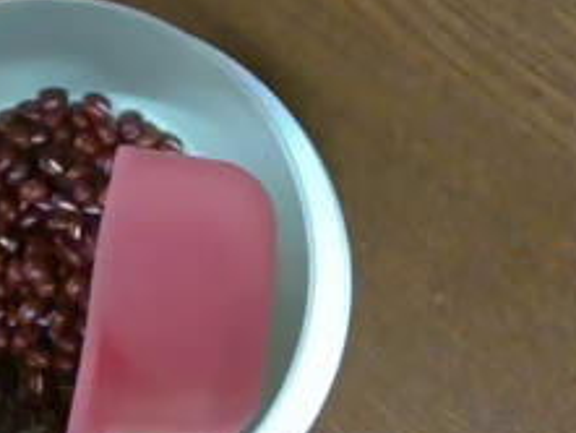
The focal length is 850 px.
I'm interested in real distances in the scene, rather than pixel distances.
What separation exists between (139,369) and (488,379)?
184mm

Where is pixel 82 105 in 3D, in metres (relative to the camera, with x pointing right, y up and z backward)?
(-0.055, 0.030, -0.221)

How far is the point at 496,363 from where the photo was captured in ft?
0.903

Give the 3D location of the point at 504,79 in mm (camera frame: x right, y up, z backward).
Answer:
(65, 43, -286)

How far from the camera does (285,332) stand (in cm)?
18.7

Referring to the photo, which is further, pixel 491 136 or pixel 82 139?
pixel 491 136

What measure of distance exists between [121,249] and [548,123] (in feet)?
0.667

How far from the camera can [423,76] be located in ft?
0.927

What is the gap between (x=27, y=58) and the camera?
20.3 cm

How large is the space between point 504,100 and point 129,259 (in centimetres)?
19.8

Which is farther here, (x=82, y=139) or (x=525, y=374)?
(x=525, y=374)

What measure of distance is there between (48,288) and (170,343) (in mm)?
107

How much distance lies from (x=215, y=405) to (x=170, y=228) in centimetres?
2.4

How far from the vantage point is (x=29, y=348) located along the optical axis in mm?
207

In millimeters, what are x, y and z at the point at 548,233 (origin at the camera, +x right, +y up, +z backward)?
(76, -5, -282)

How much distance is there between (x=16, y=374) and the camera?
0.209 meters

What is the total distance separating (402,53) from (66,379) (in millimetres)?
149

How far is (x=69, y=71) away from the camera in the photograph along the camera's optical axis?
0.212m

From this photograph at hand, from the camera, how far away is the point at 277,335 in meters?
0.190

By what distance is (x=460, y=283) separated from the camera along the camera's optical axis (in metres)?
0.276
